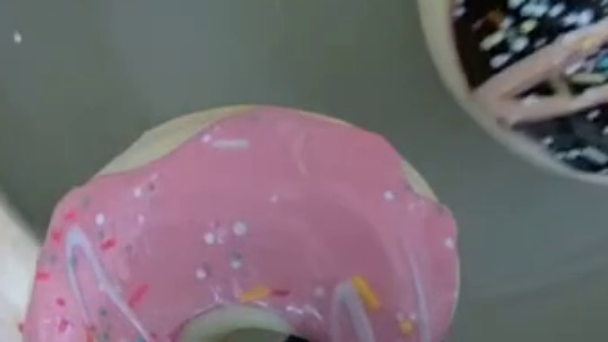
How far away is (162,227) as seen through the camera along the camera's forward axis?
0.087m

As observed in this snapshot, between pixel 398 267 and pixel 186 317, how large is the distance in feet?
0.109

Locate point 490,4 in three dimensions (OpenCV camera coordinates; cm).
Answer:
(2.7, -2.4, 8.6)

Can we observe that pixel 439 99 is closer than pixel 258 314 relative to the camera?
No

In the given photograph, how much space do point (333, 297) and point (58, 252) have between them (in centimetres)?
4.7

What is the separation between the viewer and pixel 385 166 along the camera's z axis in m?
0.083

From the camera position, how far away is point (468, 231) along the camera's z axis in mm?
136

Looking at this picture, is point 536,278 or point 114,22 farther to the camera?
point 536,278

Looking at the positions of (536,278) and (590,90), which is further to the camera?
(536,278)

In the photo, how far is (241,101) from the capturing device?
126 millimetres

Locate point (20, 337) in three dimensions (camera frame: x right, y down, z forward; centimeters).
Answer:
(-8.9, 5.2, 17.7)

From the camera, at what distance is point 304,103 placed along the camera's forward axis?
0.413 feet

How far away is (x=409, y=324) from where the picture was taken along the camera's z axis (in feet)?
0.256

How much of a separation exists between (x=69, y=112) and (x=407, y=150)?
0.074 m

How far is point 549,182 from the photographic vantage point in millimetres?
130

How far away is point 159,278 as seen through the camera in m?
0.087

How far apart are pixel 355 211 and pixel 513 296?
8.3 centimetres

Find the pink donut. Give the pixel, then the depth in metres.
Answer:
(243, 287), 0.083 metres
